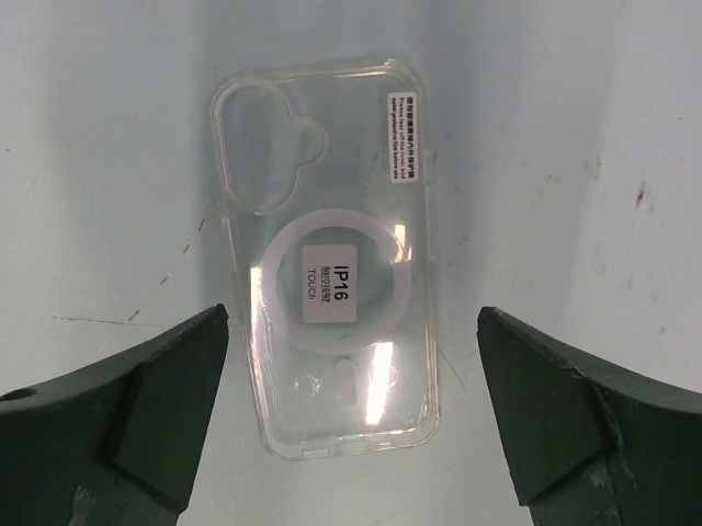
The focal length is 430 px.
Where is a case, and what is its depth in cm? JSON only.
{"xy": [325, 158], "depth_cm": 15.8}
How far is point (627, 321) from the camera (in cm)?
18.3
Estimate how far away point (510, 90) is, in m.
0.16
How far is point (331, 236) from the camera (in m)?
0.17
